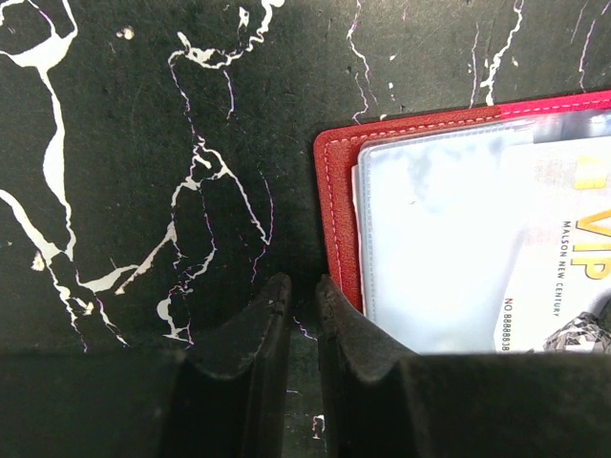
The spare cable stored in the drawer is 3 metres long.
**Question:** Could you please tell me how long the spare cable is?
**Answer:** 3 metres

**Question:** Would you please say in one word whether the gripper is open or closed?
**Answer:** Open

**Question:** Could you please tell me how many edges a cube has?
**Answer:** Twelve edges

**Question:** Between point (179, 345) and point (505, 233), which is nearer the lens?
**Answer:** point (505, 233)

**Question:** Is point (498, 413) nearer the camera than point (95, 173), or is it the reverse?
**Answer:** point (498, 413)

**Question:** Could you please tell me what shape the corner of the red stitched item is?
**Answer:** The corner of the red stitched item is rounded.

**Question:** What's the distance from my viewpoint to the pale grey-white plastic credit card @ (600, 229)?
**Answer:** 5 inches

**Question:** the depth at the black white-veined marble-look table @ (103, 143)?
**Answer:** 5 inches

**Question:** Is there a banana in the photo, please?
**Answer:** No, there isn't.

